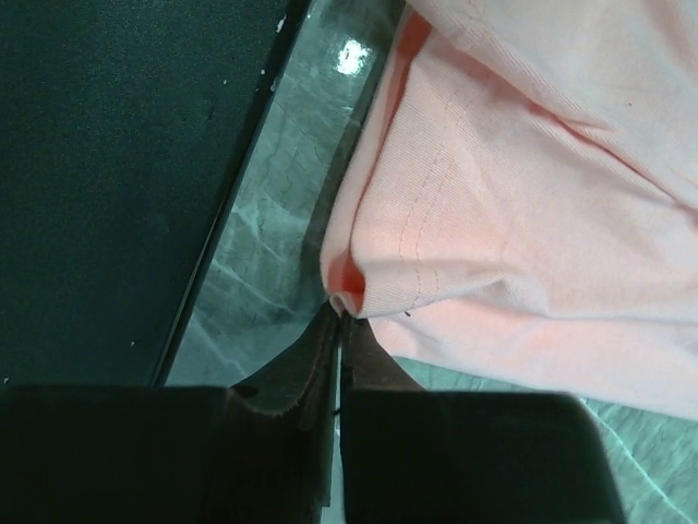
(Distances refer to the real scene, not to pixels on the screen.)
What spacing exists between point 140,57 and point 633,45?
152 millimetres

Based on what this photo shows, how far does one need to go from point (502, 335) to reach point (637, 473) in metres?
0.177

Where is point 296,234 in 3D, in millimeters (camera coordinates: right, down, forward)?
(-20, -8, 139)

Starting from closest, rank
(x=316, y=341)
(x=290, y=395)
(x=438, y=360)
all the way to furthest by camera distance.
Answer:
(x=290, y=395) < (x=316, y=341) < (x=438, y=360)

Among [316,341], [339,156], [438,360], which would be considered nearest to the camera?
[316,341]

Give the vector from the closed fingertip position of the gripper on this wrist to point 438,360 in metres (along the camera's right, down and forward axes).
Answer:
(0.037, 0.021, 0.020)

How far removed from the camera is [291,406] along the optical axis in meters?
0.065

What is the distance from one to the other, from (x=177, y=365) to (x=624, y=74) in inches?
7.07

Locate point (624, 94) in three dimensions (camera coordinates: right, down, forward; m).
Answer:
(0.090, -0.056, 0.143)

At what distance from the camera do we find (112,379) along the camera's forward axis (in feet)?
0.452

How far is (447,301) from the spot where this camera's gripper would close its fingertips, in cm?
4.0

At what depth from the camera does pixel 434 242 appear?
146 mm

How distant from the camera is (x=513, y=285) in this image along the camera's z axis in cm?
15.2

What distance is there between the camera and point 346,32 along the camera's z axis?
12.0 centimetres

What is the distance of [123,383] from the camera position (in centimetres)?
14.0

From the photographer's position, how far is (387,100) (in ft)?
0.420

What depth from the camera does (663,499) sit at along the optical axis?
0.286 meters

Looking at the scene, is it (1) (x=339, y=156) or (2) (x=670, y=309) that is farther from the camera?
(2) (x=670, y=309)

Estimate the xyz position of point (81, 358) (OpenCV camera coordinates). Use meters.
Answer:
(-0.086, 0.031, 0.132)

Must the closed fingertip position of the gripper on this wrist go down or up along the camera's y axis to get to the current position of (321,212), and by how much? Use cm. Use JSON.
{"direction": "up", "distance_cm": 3.4}

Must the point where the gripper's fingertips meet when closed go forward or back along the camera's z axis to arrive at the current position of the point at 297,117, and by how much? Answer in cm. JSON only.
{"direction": "back", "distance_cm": 2.4}

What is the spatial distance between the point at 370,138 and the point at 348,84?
1.7 cm

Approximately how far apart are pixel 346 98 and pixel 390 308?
0.065 m

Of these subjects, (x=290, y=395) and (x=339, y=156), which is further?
(x=339, y=156)

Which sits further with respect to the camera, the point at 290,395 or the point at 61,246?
the point at 61,246

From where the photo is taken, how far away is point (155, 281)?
0.130m

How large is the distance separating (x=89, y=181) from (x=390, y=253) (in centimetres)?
8.9
